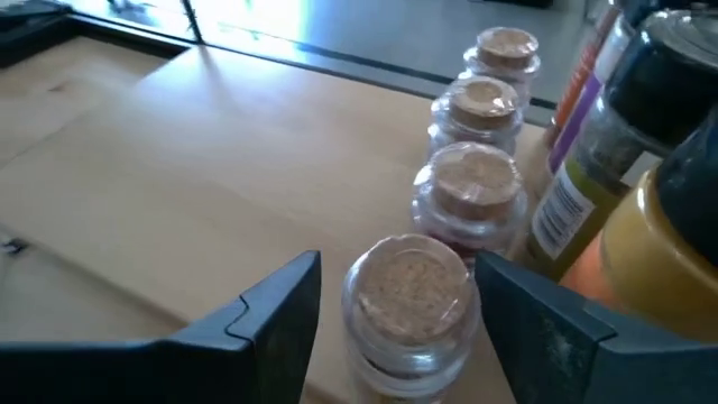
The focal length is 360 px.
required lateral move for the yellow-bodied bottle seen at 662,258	right
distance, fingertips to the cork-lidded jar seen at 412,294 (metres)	0.017
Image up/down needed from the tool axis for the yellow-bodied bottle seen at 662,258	up
